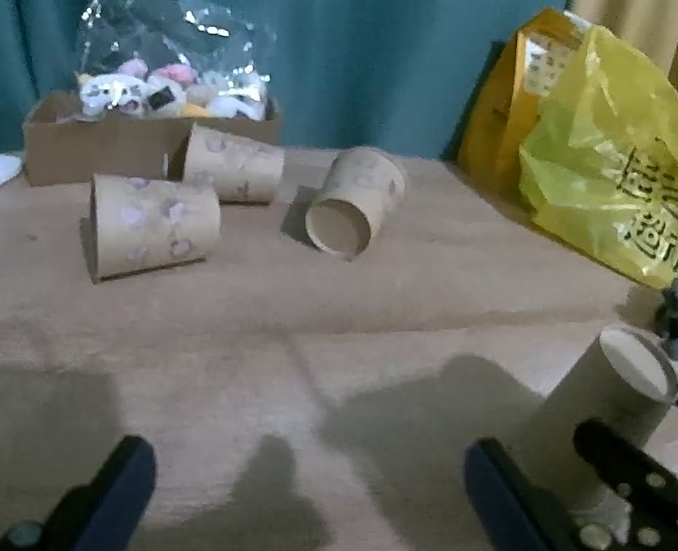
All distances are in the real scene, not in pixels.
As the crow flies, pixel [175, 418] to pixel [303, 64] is 46.9 centimeters.
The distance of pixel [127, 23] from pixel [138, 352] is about 35.1 centimeters.
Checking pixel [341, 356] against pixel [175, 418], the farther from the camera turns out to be pixel [341, 356].
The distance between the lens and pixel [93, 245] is 30.7 centimeters.
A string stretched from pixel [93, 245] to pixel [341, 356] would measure 20.8 centimeters.
